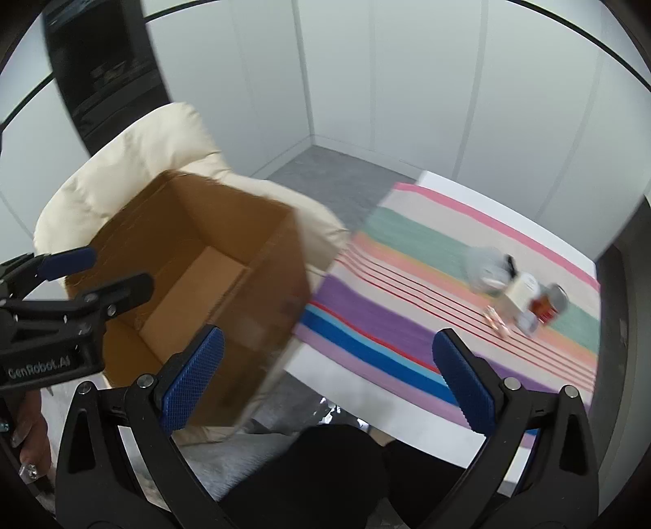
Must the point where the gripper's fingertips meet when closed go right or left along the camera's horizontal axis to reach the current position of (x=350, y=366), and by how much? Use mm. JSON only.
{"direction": "right", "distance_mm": 32}

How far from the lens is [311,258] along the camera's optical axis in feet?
1.467

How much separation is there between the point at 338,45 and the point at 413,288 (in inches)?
46.21

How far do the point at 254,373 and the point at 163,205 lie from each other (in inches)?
13.31

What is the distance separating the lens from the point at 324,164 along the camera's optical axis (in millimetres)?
1381

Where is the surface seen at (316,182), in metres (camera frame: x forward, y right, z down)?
(1.289, -0.055, -0.396)

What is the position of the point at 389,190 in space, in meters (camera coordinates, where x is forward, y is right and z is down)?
(1.205, 0.315, -0.336)

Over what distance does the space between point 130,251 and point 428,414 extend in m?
0.563

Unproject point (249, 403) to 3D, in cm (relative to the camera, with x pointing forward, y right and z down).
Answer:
(35.2, -12.9, 24.3)

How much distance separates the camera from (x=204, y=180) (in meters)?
0.319

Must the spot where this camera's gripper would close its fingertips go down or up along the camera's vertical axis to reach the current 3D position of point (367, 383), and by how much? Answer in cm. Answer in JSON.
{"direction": "down", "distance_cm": 13.8}

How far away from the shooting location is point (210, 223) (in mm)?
429

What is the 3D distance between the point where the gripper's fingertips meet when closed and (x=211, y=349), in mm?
61

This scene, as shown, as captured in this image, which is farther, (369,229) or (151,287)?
(369,229)

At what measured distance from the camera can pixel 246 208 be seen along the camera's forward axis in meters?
0.316

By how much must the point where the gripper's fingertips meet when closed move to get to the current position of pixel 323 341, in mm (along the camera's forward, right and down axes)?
(224, -6, 87)

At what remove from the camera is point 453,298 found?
37.5cm

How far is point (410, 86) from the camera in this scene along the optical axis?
2.840 ft

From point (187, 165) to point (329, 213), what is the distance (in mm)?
365

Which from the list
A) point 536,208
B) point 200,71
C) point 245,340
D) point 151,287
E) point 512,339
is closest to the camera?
point 151,287

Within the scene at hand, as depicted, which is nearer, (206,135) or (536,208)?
(206,135)

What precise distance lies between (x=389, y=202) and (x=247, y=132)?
0.916 meters

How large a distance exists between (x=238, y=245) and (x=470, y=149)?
103.3 centimetres

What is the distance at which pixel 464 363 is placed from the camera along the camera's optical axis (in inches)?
3.04

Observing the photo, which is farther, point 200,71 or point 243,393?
point 200,71

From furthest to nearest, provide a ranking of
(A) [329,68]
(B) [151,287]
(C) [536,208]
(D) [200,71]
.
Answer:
(A) [329,68] > (C) [536,208] > (D) [200,71] > (B) [151,287]

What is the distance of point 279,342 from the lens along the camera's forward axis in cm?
36.2
